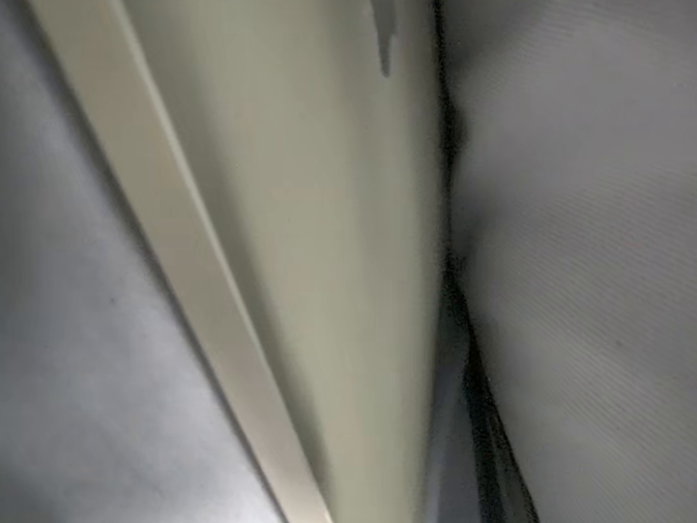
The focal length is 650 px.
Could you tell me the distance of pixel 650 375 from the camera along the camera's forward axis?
0.186 meters

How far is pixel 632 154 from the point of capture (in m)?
0.189

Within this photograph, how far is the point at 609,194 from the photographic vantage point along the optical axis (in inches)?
7.67

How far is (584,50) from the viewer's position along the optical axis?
0.621 feet

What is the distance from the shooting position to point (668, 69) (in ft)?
0.584

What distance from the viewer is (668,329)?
0.606 ft

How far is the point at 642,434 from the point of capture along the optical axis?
18.6 centimetres

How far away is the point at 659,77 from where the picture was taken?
0.591 feet

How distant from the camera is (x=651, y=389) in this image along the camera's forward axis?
0.610 feet
